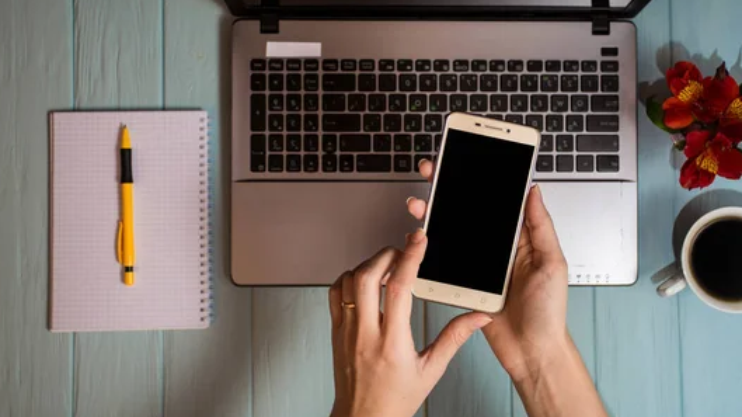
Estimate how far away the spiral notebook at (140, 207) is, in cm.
79.5
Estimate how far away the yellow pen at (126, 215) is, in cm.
78.4
